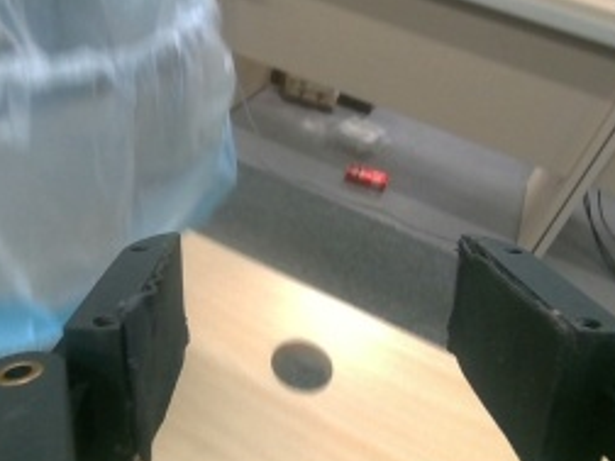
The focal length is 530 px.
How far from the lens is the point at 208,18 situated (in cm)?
20.3

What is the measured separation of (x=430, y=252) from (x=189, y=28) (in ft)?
5.009

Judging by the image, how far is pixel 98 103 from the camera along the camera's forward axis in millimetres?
151

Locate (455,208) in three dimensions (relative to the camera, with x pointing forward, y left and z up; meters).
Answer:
(1.868, -0.504, 0.075)

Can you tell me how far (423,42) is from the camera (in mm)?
1427

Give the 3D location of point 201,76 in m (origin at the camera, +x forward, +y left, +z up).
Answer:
(0.193, 0.039, 0.056)

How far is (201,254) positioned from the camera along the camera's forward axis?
1.598ft

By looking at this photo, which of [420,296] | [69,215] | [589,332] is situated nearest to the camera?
[589,332]

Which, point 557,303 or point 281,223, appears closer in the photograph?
point 557,303

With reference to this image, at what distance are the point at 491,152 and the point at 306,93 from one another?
2.629 feet

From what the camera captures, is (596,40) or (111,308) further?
(596,40)

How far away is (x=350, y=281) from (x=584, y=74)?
77.2cm

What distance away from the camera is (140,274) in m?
0.082

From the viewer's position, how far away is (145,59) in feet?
0.543

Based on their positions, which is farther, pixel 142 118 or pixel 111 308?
pixel 142 118

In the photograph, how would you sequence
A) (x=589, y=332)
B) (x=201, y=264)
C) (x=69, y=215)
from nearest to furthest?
(x=589, y=332) < (x=69, y=215) < (x=201, y=264)

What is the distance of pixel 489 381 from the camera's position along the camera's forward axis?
90mm

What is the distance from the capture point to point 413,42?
1435 mm

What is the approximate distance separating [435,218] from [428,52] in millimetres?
576

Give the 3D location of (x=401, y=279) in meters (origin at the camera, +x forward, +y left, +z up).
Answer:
(1.532, -0.264, -0.139)

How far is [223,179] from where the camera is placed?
0.230 meters

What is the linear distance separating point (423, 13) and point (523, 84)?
312 millimetres

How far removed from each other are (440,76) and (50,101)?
4.717ft
